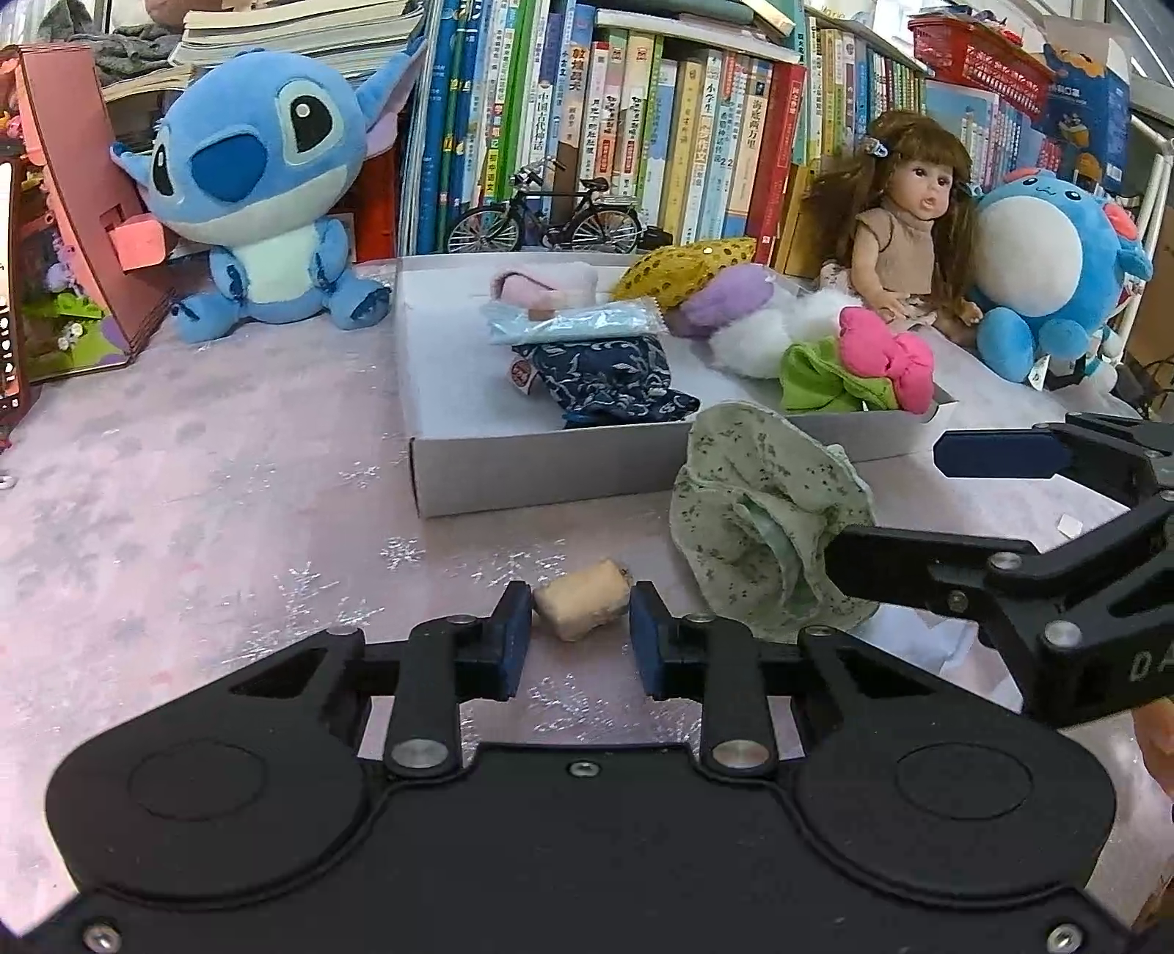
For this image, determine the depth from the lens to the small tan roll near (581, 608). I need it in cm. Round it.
16 cm, roughly.

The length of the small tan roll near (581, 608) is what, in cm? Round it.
I make the small tan roll near (581, 608) about 3 cm.

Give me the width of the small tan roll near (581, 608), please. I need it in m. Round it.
0.02 m, roughly.

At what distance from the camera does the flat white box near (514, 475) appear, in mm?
Close to 197 mm.

